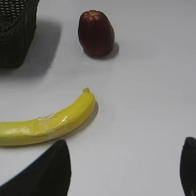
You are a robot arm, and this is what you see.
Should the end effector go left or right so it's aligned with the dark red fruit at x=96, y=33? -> Looks like left.
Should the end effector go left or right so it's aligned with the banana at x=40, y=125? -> Looks like left.
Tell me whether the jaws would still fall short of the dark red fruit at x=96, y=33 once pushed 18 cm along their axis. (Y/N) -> Y
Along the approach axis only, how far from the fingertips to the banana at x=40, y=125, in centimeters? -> The banana at x=40, y=125: 22.2 cm.
